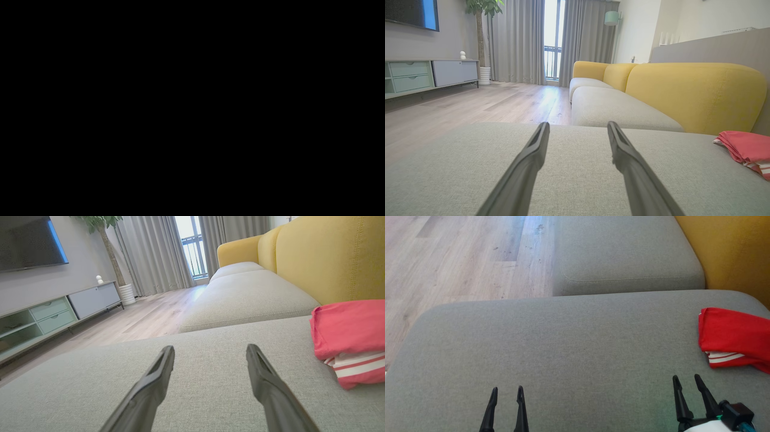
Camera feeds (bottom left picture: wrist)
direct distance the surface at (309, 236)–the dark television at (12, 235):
283 centimetres.
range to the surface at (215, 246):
355 centimetres.
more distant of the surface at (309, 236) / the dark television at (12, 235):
The dark television at (12, 235).
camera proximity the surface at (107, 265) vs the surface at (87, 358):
The surface at (87, 358).
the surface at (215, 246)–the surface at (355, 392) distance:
374 centimetres.
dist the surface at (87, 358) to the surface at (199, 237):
372 centimetres.
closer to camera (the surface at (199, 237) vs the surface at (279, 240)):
The surface at (279, 240).
